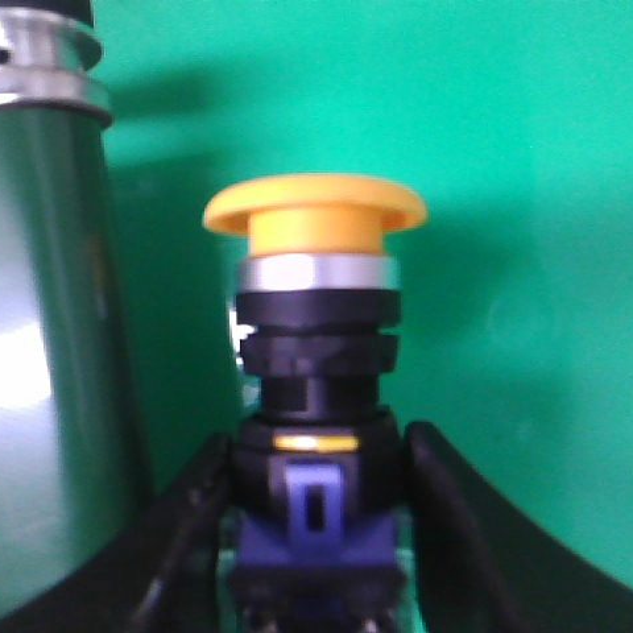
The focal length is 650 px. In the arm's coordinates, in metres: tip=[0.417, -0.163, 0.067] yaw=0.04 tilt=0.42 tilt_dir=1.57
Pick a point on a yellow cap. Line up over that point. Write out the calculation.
Yellow cap: at (297, 211)
Where the gripper would land: (331, 479)
Offset right in the image: about -0.005 m
Offset up in the image: about 0.046 m
Image right, in the arm's axes = (cos(yaw), sin(yaw)) = (cos(0.04), sin(0.04)) = (0.999, 0.040)
Image up, in the arm's axes = (-sin(yaw), cos(yaw)) = (-0.040, 0.999)
Move = offset right * image right + offset up * image up = -0.005 * (0.999, 0.040) + 0.046 * (-0.040, 0.999) = (-0.007, 0.046) m
Goal = tip + move = (0.417, -0.163) + (-0.007, 0.046) = (0.410, -0.117) m
Length of the move = sqrt((-0.007)^2 + 0.046^2) = 0.047 m
Lined up already (within 0.02 m)? 0.047 >= 0.02, so no
